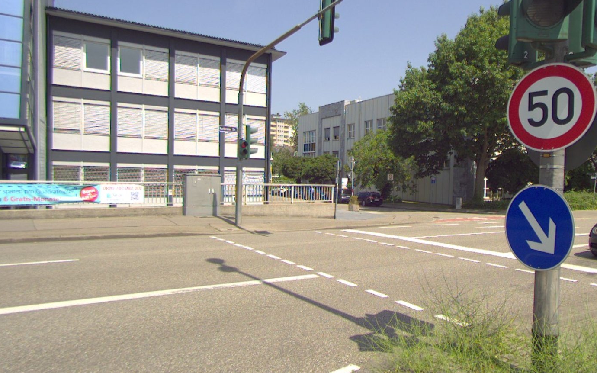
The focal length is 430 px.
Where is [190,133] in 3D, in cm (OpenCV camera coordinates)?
(-700, -335, 2882)

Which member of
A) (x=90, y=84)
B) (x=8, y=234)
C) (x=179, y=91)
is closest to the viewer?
(x=8, y=234)

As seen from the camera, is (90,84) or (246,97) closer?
(90,84)

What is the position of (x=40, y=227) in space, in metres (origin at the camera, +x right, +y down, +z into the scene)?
(-7.25, 1.13, 12.85)

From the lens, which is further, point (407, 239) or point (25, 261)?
point (407, 239)

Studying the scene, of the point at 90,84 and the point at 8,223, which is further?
the point at 90,84

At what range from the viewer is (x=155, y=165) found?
91.7 ft

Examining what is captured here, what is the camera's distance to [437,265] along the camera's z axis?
7809 mm

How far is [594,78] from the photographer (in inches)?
113

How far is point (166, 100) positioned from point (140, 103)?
150 cm

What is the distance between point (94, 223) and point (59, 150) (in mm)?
14250

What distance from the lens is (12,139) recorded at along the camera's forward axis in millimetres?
20008

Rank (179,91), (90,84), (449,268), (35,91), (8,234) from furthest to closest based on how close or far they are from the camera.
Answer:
(179,91)
(90,84)
(35,91)
(8,234)
(449,268)

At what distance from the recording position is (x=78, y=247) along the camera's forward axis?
33.4ft

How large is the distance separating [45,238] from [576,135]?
12255 millimetres

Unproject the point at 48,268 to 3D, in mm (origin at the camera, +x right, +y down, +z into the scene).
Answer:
(-4129, 1315, 7542)

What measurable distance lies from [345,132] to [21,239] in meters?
56.2

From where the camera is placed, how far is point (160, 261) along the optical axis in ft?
27.0

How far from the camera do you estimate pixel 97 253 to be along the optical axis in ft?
30.3

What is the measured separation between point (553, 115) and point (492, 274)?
4.98 m

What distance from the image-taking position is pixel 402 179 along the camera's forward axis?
47.4m

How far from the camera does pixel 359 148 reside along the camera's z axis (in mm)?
46634

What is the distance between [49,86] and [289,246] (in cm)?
2162
